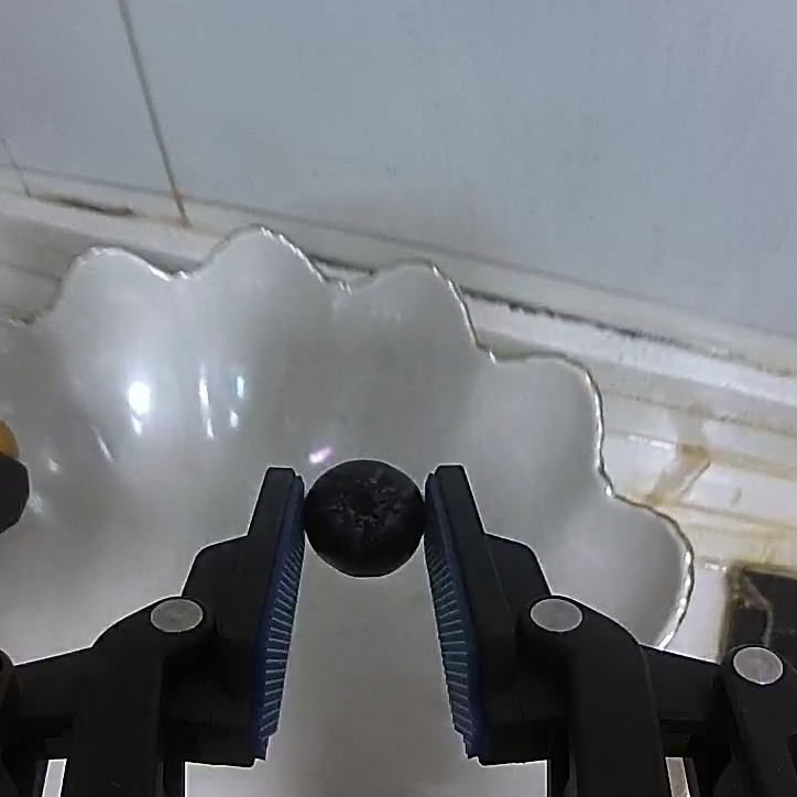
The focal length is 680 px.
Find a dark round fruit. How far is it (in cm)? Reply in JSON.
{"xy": [362, 508], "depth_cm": 11.4}
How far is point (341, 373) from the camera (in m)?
0.24
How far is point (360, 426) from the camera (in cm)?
24.1
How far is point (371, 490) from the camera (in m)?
0.12
